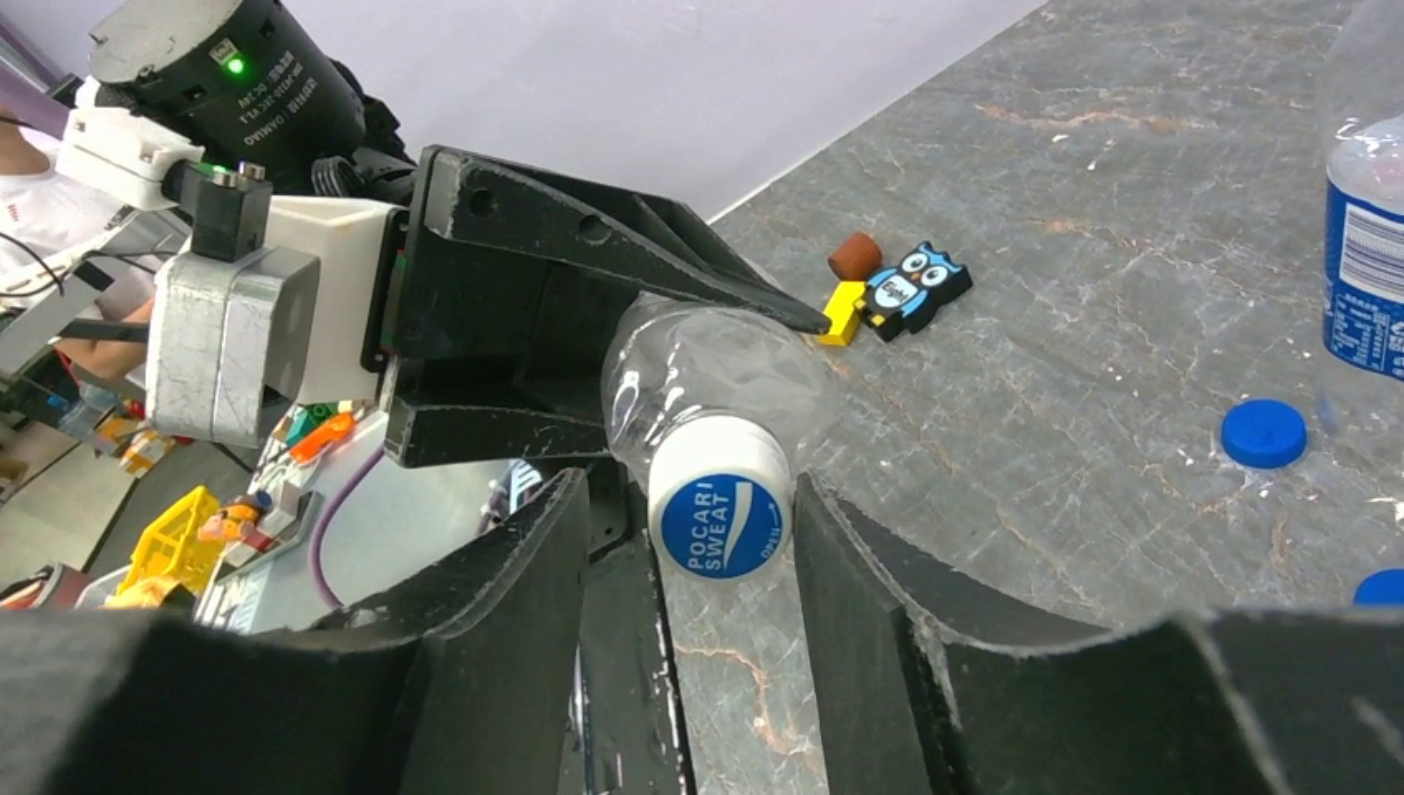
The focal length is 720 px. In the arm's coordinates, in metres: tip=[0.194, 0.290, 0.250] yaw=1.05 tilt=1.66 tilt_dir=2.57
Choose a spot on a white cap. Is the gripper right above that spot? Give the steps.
White cap: at (719, 472)
Going straight down, the gripper lands at: (982, 790)
Offset right in the image ≈ 0.010 m (measured in the arm's xy plane; from this camera angle, the point appears left of the landing spot)
Offset up in the image ≈ -0.006 m (measured in the arm's xy plane; from this camera angle, the point appears above the landing spot)
Image right, in the arm's axes = (cos(yaw), sin(yaw)) = (cos(1.05), sin(1.05)) = (0.498, 0.867)
Image up, in the arm's axes = (-sin(yaw), cos(yaw)) = (-0.867, 0.498)
Move = offset right × image right + offset up × image up = 0.010 × (0.498, 0.867) + (-0.006) × (-0.867, 0.498) = (0.010, 0.006) m
Target = tip + move = (0.194, 0.290) + (0.010, 0.006) = (0.204, 0.296) m
Length of the move = √(0.010² + 0.006²) = 0.012 m
Lined up (within 0.02 m)? 0.012 < 0.02, so yes
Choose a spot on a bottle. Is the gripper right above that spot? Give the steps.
Bottle: at (719, 390)
Going straight down, the gripper lands at: (982, 790)
Offset right in the image ≈ 0.004 m
Offset up in the image ≈ 0.031 m
Image right, in the arm's axes = (cos(yaw), sin(yaw)) = (cos(1.05), sin(1.05)) = (0.498, 0.867)
Image up, in the arm's axes = (-sin(yaw), cos(yaw)) = (-0.867, 0.498)
Move = offset right × image right + offset up × image up = 0.004 × (0.498, 0.867) + 0.031 × (-0.867, 0.498) = (-0.025, 0.019) m
Target = tip + move = (0.194, 0.290) + (-0.025, 0.019) = (0.169, 0.309) m
Length of the move = √((-0.025)² + 0.019²) = 0.031 m
Lined up (within 0.02 m)? 0.031 ≥ 0.02, so no
